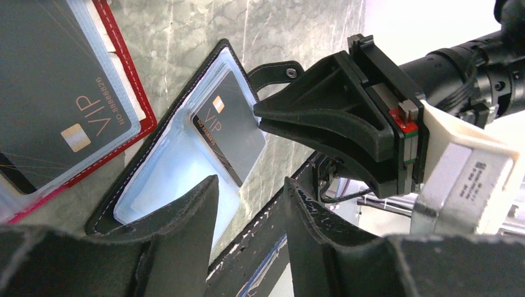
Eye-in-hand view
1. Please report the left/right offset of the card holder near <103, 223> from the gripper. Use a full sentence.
The TCP must translate sideways to align with the card holder near <103, 223>, by 7.6 cm left.
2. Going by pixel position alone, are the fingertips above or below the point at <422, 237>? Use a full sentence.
The fingertips appear above the point at <422, 237> in the image.
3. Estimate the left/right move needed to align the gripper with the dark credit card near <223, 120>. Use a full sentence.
Lining my fingers up with the dark credit card near <223, 120> takes a sideways move of 2.3 cm left.
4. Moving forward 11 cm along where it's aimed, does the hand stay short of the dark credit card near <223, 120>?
No
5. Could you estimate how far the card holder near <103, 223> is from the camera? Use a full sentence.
Relative to the camera, the card holder near <103, 223> sits at a depth of 13.8 cm.
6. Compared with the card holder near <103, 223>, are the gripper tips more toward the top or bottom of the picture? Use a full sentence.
The gripper tips are closer to the top edge than the card holder near <103, 223>.
